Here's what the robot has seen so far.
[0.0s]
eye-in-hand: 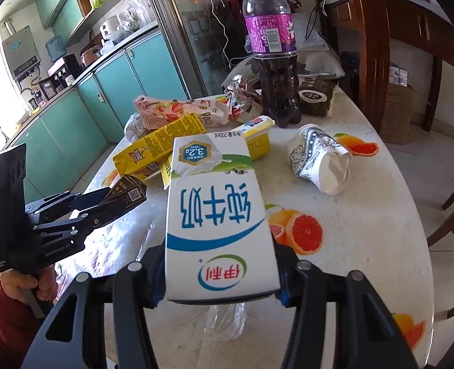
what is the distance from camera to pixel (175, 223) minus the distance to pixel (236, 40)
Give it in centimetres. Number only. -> -59.8
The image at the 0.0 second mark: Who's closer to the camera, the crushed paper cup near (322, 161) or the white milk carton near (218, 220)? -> white milk carton
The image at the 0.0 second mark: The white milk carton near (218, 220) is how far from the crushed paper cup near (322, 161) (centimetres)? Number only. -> 11.6
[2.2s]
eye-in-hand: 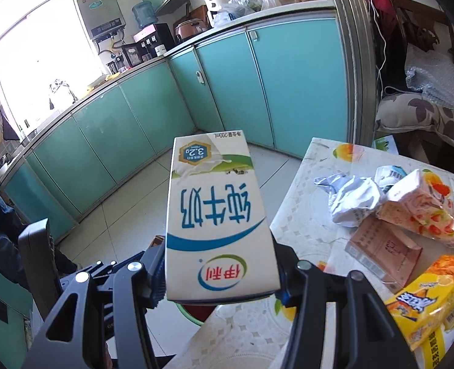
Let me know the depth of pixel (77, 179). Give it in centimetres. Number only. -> 106.1
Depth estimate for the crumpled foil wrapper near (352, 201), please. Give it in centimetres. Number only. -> 15.2
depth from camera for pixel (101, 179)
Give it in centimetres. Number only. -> 119.9
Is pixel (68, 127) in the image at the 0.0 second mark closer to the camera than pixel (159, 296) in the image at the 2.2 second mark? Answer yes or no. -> No.
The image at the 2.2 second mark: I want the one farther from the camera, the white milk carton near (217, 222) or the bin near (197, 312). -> bin
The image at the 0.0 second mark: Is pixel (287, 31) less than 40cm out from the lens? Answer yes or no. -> Yes.
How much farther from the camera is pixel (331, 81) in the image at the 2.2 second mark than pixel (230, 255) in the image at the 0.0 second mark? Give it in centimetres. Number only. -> 44.8
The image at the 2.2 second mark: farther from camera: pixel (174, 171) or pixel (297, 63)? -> pixel (297, 63)
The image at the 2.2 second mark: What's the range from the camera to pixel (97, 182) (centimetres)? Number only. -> 118.8
